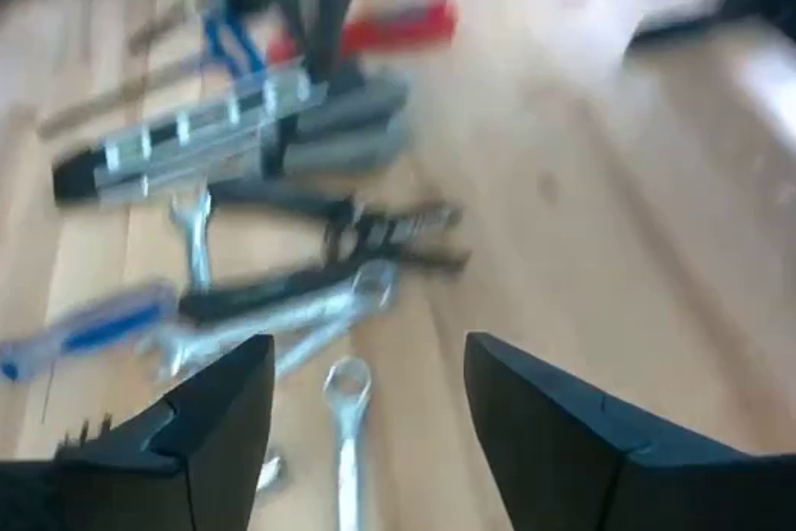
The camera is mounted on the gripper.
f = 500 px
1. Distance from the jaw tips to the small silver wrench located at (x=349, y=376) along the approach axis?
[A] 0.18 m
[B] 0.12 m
[B] 0.12 m
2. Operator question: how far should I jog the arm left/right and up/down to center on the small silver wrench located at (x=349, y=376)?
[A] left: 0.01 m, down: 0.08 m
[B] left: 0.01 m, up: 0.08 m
[A] left: 0.01 m, down: 0.08 m
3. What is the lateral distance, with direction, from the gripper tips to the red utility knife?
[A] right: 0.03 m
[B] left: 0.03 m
[A] right: 0.03 m
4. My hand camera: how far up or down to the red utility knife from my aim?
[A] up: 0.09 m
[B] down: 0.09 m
[A] up: 0.09 m
